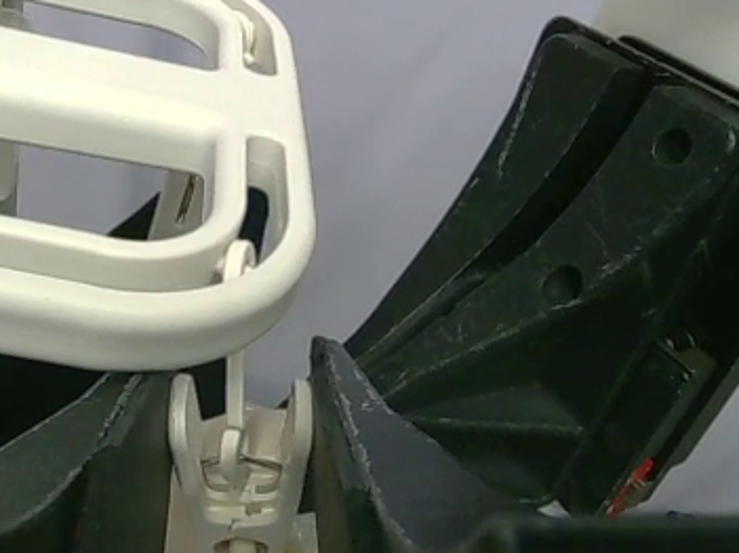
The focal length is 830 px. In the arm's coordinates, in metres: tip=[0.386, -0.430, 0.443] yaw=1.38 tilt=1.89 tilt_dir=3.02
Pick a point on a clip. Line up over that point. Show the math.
Clip: at (241, 507)
Where the gripper would land: (246, 353)
Gap right in the picture ≈ 0.004 m
Gap up in the picture ≈ -0.011 m
Picture right, in the arm's axes = (cos(yaw), sin(yaw)) = (cos(1.38), sin(1.38)) = (0.190, 0.982)
Picture up, in the arm's axes = (-sin(yaw), cos(yaw)) = (-0.982, 0.190)
Move = gap right * picture right + gap up * picture up = 0.004 * (0.190, 0.982) + (-0.011) * (-0.982, 0.190) = (0.012, 0.002) m
New position = tip + move = (0.386, -0.430) + (0.012, 0.002) = (0.398, -0.428) m
Distance to move = sqrt(0.012^2 + 0.002^2) = 0.012 m
Lined up already (within 0.02 m)? 0.012 < 0.02, so yes
